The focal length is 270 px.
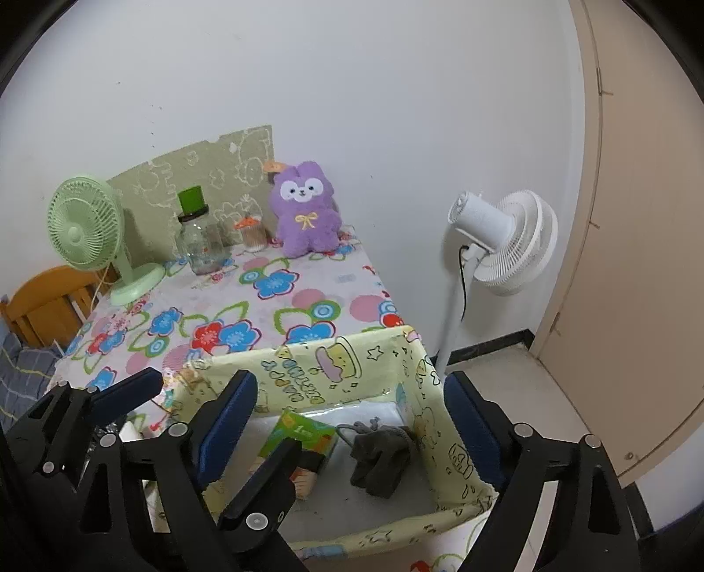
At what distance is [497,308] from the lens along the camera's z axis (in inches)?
39.74

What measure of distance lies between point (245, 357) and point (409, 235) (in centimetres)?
63.7

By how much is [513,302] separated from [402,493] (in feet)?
3.512

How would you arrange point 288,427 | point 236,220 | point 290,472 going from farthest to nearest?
point 236,220, point 288,427, point 290,472

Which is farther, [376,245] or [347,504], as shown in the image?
[376,245]

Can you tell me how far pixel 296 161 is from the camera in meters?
0.567

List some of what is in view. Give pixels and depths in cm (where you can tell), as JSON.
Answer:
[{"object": "green lid", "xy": [191, 199], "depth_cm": 44.5}, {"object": "grey knitted sock", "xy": [378, 458], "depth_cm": 17.7}, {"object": "green desk fan", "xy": [86, 229]}, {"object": "white standing fan", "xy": [502, 242], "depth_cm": 56.7}, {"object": "yellow-green cartoon fabric box", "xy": [334, 360], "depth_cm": 21.3}, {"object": "small orange-lidded jar", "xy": [250, 232], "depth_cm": 56.0}]

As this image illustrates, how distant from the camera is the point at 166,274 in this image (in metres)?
0.561

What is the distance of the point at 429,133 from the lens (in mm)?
576

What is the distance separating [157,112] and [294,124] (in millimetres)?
354

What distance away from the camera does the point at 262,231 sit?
582mm

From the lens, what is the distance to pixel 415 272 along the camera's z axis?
81.2 cm

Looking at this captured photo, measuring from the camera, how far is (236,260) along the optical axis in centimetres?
56.8

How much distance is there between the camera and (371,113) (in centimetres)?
52.8

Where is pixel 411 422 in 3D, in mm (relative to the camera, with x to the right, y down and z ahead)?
(50, 99, 204)

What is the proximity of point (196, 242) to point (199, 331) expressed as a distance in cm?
21.5

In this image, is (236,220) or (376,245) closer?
(236,220)

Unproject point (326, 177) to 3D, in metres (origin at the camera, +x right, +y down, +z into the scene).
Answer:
(-0.056, -0.299, 0.606)
